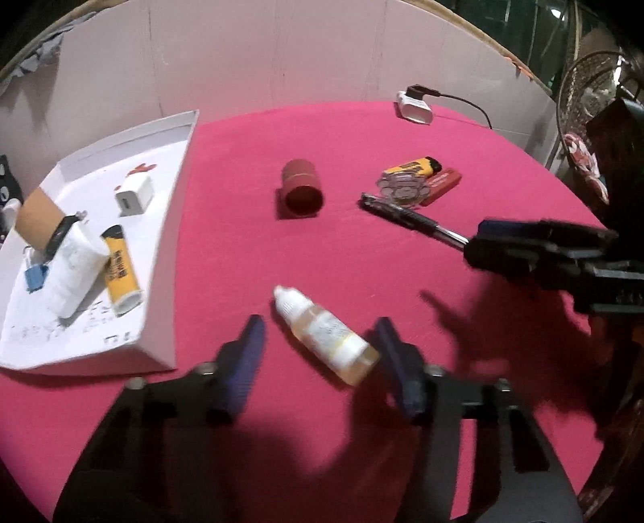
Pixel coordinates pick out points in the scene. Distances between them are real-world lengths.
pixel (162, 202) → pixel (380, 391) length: 8.8 in.
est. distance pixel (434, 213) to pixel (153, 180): 11.0 in.
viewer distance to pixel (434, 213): 7.7 in.
